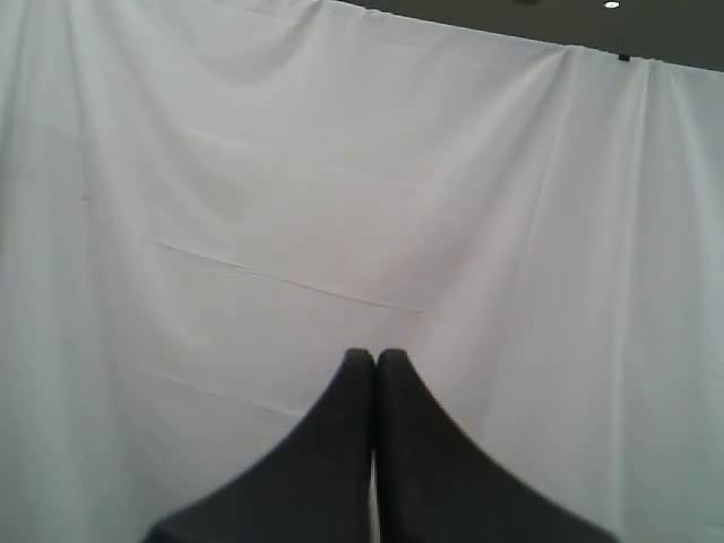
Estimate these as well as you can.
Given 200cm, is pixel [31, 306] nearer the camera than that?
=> yes
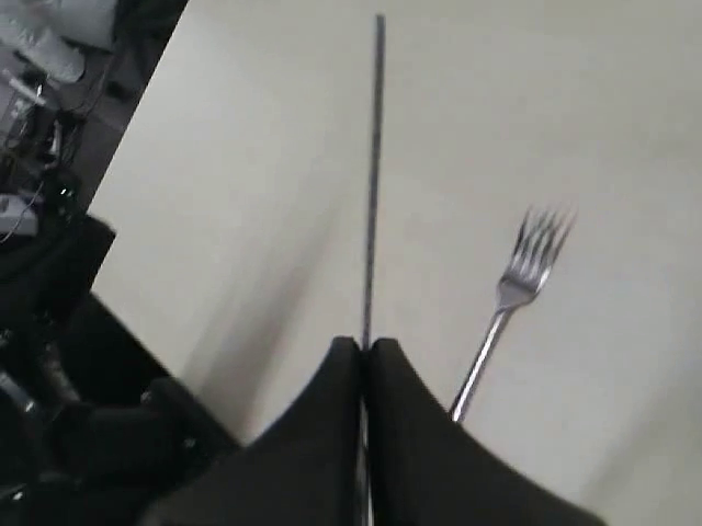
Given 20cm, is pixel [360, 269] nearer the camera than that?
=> no
